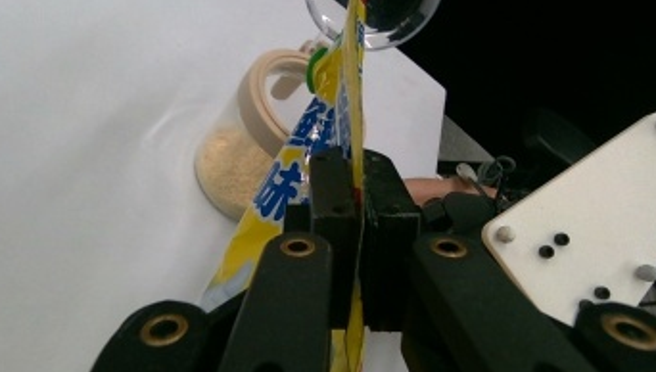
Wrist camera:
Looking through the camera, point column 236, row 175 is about 0.259 metres away.
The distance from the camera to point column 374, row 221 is 0.082 metres.
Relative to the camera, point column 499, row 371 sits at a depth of 0.051 metres.
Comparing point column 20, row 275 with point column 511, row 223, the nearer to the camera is point column 511, row 223.
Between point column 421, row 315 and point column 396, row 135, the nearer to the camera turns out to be point column 421, row 315.
